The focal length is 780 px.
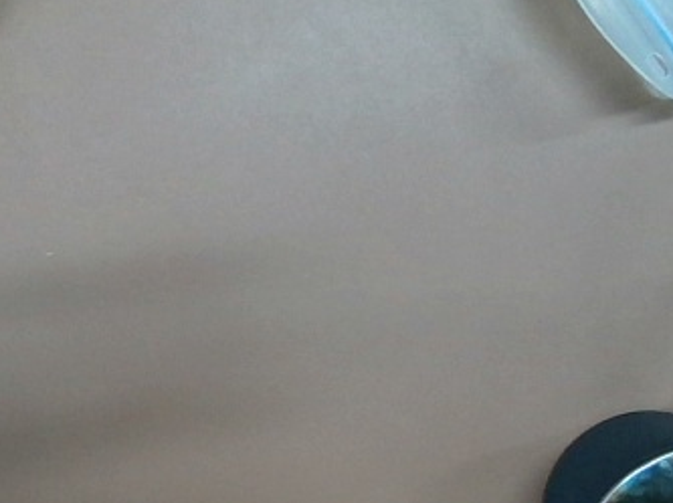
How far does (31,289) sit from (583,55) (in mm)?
432

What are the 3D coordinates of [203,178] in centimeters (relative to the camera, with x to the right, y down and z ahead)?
(-9.7, -5.2, 56.9)

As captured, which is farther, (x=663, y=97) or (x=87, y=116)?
(x=663, y=97)

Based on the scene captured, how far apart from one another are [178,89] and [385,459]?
322 mm

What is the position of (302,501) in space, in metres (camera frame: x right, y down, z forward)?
(-0.027, 0.202, 0.614)

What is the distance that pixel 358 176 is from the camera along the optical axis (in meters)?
0.581

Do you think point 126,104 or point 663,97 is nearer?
point 126,104

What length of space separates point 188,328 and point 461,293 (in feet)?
0.682

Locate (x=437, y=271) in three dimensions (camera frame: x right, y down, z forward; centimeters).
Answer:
(7.5, 1.6, 59.8)

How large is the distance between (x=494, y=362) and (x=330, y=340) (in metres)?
0.129

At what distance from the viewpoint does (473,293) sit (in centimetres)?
60.4

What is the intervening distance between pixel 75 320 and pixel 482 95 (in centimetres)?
33.8

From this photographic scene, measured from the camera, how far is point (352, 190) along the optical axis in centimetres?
58.2

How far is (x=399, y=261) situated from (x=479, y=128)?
0.111 meters

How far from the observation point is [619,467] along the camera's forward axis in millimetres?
562

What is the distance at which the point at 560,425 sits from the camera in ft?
2.060

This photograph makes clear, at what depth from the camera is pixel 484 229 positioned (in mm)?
597

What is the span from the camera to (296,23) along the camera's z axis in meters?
0.561

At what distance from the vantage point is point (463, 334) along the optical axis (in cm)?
60.8

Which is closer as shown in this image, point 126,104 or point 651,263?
point 126,104

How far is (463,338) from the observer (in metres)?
0.608
